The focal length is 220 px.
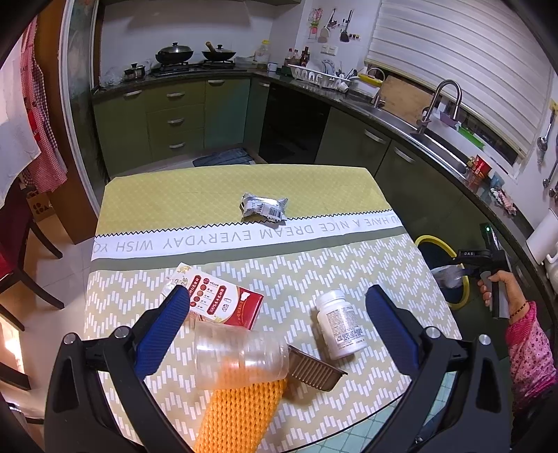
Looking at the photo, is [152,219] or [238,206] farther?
[238,206]

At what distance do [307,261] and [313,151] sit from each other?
1.093 m

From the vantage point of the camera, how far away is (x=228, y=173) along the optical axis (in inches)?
16.51

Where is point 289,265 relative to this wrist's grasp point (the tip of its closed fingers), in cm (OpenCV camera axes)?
(1.9, 2.0, 18.8)

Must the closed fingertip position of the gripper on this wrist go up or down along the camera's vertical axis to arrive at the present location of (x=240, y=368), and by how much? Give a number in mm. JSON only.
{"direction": "down", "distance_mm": 85}

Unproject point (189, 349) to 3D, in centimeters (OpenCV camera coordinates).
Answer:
(-10.4, 14.3, 20.9)

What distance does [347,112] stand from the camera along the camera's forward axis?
0.955 m

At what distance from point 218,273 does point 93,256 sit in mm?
220

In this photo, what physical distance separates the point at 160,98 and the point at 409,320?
5.621 ft

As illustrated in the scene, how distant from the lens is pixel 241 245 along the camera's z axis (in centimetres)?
32.7

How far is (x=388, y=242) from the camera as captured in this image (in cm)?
39.1

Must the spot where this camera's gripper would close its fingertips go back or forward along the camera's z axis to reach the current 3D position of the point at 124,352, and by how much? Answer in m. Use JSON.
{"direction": "back", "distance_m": 0.079}

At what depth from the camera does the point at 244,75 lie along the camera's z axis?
1.397 meters

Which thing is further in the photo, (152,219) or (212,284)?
(152,219)

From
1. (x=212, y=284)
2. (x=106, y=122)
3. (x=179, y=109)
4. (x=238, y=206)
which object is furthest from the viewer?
(x=179, y=109)

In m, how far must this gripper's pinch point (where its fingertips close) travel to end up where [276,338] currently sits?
0.087

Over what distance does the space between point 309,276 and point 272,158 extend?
146.9 cm

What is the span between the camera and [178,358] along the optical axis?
19.8 cm

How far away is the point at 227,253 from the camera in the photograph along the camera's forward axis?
0.314 m

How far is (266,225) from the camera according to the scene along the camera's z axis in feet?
1.196

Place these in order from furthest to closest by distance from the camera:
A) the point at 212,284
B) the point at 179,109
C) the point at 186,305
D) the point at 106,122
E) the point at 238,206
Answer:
the point at 179,109 > the point at 106,122 > the point at 238,206 > the point at 212,284 > the point at 186,305

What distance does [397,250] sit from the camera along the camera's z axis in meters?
0.381

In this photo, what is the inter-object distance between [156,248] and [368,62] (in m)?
1.860

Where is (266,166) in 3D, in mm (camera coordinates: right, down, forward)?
(-22, -135, 454)

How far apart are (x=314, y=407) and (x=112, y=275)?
324mm

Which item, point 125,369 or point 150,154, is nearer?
point 125,369

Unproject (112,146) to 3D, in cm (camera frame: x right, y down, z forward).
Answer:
(-124.1, -61.4, 117.3)
